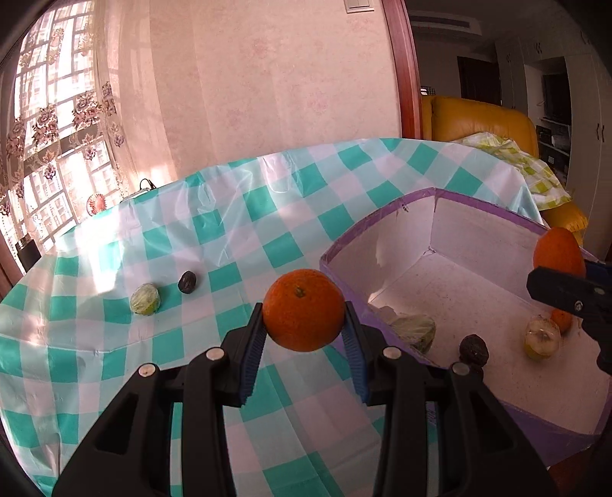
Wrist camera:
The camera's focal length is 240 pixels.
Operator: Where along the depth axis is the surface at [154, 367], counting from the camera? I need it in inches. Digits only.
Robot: 2.6
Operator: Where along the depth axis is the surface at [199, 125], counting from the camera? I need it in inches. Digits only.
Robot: 32.3
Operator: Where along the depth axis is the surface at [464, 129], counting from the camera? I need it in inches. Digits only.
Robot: 36.3
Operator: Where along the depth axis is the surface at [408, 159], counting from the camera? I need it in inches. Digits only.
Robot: 16.7
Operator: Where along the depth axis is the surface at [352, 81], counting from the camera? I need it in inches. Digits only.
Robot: 23.0
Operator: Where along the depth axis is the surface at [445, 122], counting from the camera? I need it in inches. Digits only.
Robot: 38.6
